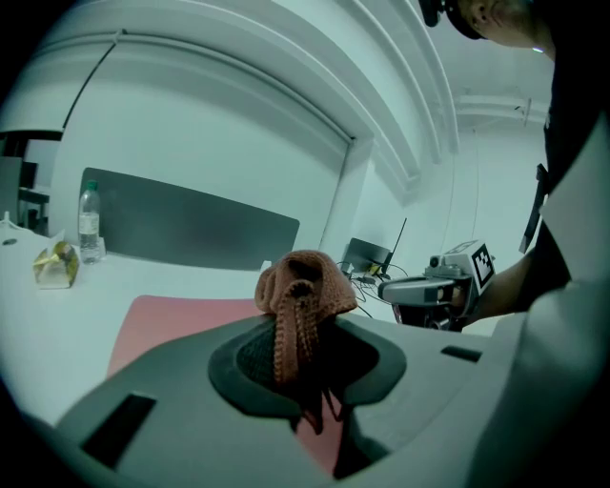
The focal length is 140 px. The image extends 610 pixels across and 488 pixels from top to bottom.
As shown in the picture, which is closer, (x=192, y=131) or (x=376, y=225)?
(x=192, y=131)

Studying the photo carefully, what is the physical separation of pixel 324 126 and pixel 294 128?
0.902ft

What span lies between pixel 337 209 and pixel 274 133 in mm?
663

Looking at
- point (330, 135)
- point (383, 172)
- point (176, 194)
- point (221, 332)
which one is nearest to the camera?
point (221, 332)

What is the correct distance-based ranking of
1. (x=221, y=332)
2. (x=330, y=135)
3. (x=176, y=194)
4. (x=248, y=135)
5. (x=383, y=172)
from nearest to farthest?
(x=221, y=332), (x=176, y=194), (x=248, y=135), (x=330, y=135), (x=383, y=172)

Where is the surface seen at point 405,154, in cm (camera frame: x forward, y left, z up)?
(121.3, -107.5, 94.5)

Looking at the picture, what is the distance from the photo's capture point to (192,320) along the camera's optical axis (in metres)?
0.226

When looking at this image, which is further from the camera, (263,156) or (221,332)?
(263,156)

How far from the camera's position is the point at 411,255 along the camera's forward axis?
147.8 centimetres

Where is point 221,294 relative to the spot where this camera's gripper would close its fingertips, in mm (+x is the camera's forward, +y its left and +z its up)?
(234, 231, -86)

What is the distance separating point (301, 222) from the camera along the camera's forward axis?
3.167ft

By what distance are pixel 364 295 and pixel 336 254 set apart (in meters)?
0.401

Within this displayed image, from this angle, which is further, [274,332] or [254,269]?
[254,269]

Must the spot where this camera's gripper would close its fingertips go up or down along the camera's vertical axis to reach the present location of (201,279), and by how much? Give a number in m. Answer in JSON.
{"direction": "down", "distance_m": 0.056}

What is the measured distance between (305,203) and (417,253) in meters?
1.456

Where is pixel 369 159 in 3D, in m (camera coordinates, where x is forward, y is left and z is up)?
(0.914, -0.470, 0.610)

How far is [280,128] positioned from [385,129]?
0.940m

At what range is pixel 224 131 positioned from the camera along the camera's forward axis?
55.0 cm

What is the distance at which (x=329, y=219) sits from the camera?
1.100 m

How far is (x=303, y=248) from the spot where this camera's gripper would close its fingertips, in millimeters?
923

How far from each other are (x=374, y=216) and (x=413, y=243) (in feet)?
2.642

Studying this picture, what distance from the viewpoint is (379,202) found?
3.847ft

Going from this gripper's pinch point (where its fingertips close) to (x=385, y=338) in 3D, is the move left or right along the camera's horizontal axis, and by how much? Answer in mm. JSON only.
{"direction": "right", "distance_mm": 30}

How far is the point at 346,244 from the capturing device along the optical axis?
965 mm

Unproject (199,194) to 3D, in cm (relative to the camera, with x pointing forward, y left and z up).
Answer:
(36.4, 31.4, 14.5)

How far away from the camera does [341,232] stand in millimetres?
1006

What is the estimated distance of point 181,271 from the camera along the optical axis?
1.191 ft
